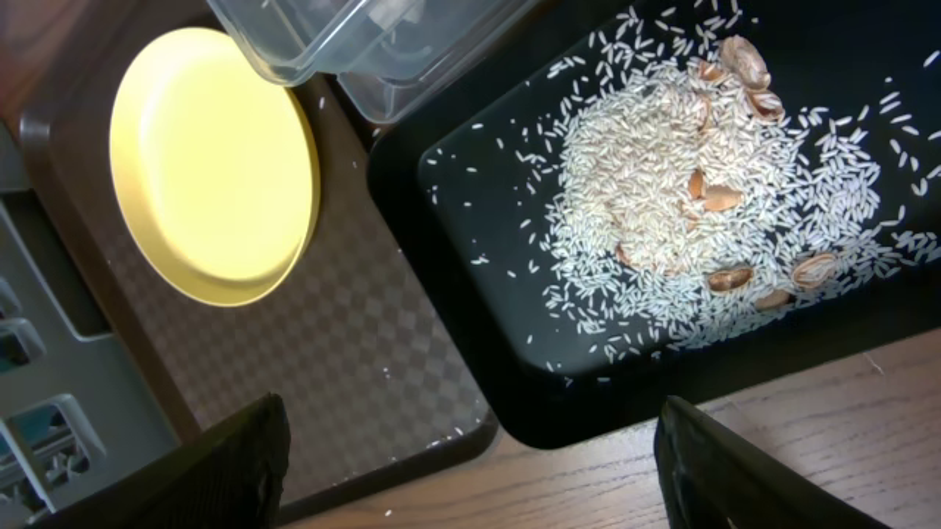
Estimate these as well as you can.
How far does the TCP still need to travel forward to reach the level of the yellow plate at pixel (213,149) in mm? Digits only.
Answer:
266
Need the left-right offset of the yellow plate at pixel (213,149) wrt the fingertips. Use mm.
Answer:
left 181
